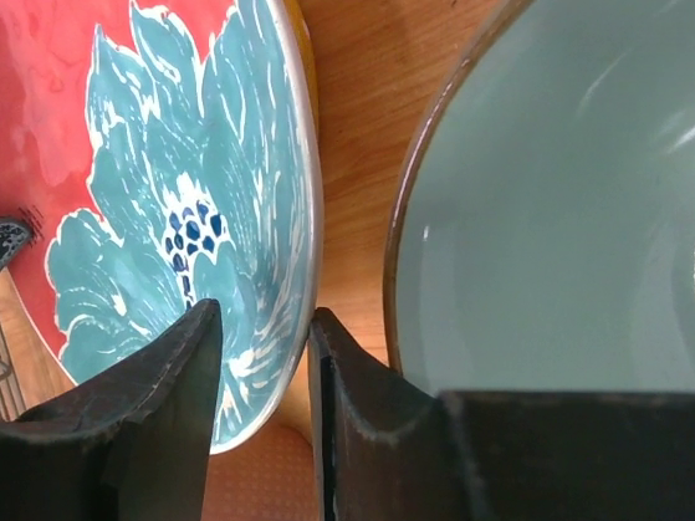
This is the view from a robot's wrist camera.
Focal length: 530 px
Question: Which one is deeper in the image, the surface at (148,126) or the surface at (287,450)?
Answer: the surface at (287,450)

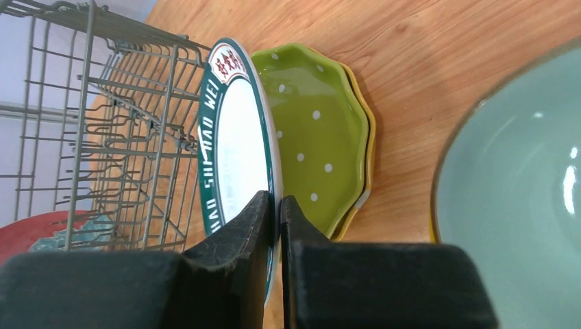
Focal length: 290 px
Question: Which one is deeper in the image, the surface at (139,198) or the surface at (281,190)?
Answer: the surface at (139,198)

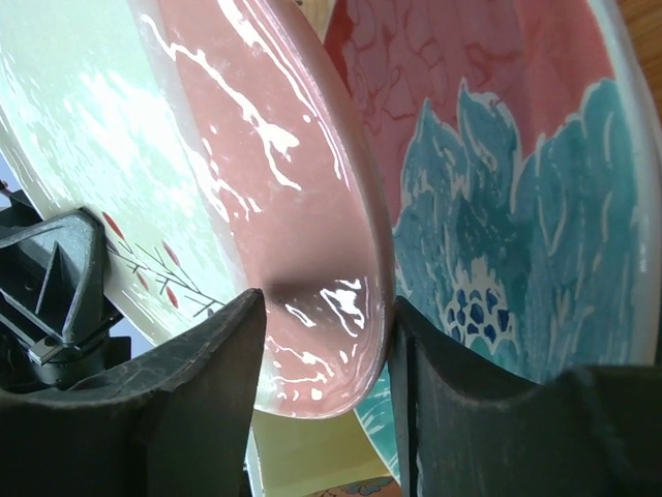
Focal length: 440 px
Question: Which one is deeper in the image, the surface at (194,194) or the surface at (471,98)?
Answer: the surface at (194,194)

